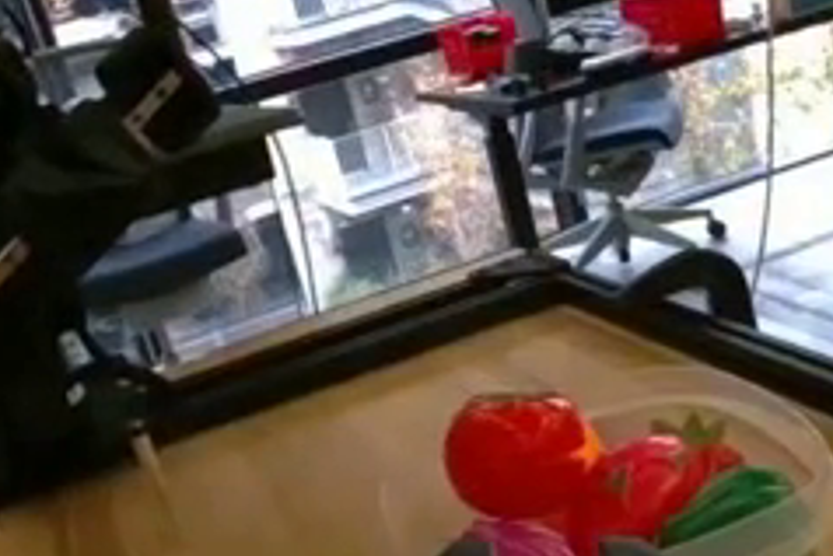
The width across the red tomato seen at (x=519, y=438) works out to 6cm.
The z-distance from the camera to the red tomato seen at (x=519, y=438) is 43cm.
